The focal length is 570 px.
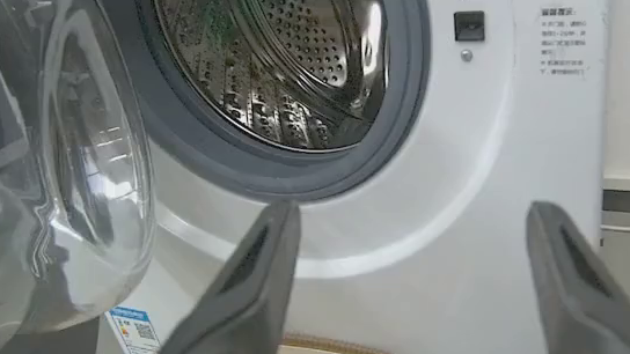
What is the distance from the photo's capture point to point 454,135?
1.472 feet

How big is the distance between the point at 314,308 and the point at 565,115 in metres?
0.334

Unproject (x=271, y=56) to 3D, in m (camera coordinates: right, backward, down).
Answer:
(-0.058, -0.812, -0.169)

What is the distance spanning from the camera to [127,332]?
77.7cm

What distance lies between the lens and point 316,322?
1.995 ft

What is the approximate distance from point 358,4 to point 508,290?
1.596ft

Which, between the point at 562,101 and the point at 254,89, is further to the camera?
the point at 254,89

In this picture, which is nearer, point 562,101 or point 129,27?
point 562,101

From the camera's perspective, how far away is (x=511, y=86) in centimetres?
39.8

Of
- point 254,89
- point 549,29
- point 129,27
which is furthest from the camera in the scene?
point 254,89

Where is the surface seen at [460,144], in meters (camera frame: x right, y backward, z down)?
(0.118, -0.450, -0.027)

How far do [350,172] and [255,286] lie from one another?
0.428m

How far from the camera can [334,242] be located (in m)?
0.560

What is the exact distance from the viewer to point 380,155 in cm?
49.1

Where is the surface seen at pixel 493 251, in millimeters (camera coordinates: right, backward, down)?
(151, -463, 63)

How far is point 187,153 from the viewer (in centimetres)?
60.3

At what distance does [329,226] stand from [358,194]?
0.170 ft

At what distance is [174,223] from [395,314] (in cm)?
26.0

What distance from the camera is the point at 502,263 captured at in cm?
46.5

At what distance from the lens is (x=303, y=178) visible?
0.544 metres

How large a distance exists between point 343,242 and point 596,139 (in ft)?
0.858

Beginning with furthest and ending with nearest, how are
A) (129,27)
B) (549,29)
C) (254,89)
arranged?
(254,89) → (129,27) → (549,29)
